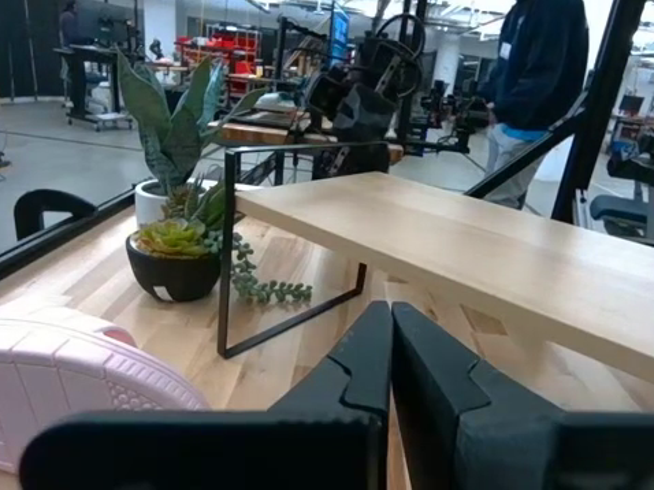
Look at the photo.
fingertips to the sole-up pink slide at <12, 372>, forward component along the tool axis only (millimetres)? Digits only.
99
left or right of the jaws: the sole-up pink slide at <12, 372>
left
